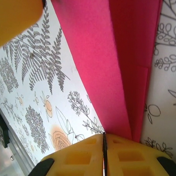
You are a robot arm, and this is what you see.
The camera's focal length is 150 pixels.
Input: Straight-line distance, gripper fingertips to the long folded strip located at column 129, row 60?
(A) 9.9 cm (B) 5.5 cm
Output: (B) 5.5 cm
